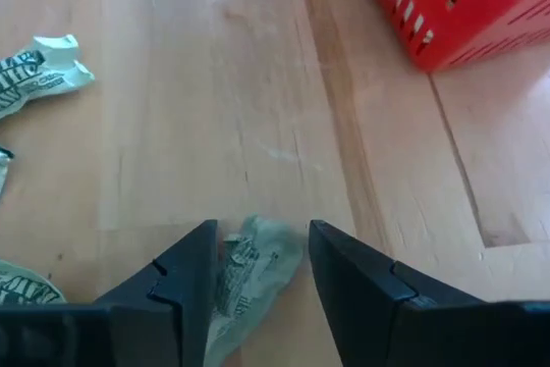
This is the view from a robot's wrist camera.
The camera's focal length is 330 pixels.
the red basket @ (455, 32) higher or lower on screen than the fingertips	higher
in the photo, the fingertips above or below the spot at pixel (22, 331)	above
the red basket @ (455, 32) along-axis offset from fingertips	2.3 cm
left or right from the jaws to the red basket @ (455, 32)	right
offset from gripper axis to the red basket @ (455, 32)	right 6.1 cm; up 6.4 cm
